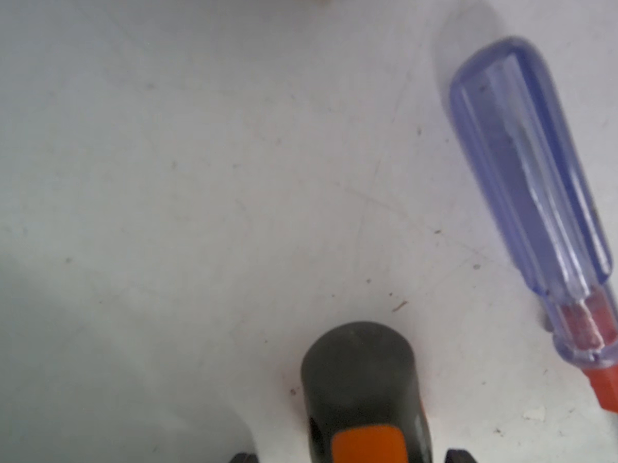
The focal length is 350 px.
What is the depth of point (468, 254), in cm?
9.3
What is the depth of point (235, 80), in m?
0.071
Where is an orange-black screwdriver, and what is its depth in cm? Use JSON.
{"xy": [366, 439], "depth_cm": 7.1}
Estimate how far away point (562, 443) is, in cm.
12.0
